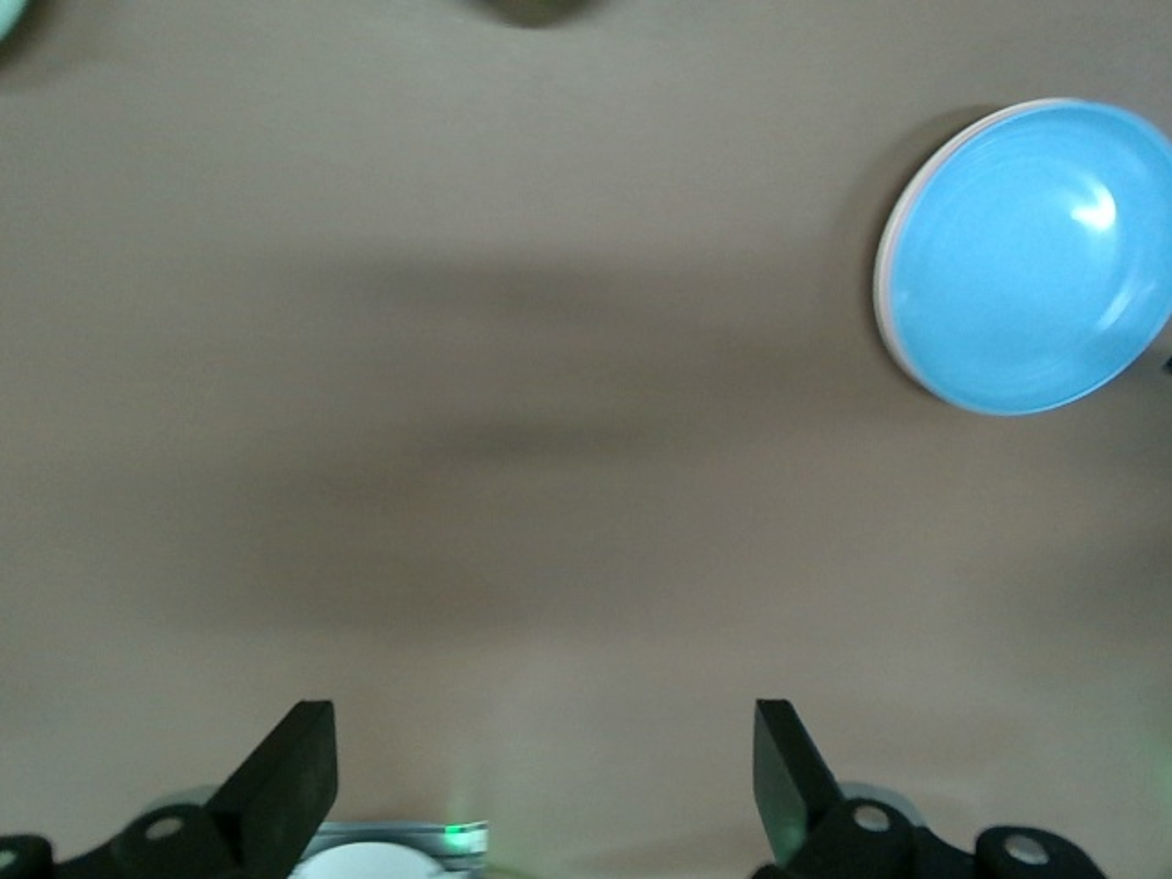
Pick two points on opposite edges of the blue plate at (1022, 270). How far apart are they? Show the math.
True size ≈ 20.7 cm
Edge pixels: (1023, 105), (1023, 412)
Size in pixels = 412 - 105 = 307 px
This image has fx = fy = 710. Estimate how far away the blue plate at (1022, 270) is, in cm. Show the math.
Depth = focal length * true size / size in pixels = 710 * 20.7 / 307 = 47.9 cm
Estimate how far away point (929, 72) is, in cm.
43.8
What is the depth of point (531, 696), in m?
0.61
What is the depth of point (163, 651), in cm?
55.5
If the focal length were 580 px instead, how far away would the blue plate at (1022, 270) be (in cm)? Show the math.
Depth = focal length * true size / size in pixels = 580 * 20.7 / 307 = 39.1 cm
